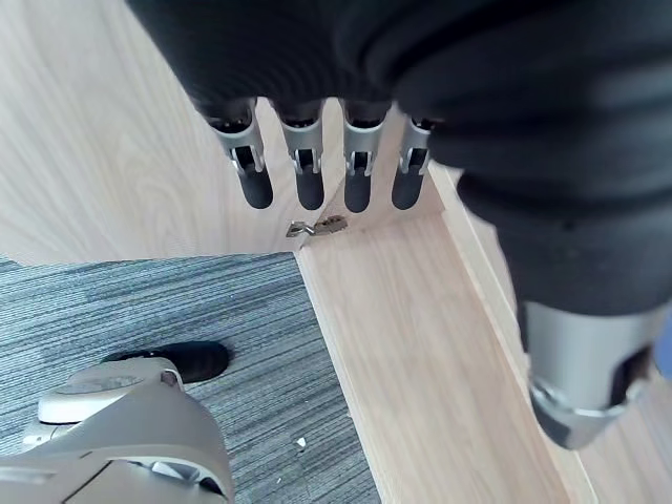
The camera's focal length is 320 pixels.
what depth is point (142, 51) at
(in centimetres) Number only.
19.8
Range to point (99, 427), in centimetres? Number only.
16.8
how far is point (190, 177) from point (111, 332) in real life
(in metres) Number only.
0.372
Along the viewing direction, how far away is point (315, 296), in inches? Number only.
24.8
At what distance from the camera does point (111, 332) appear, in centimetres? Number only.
54.0
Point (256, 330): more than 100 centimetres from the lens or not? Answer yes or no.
no
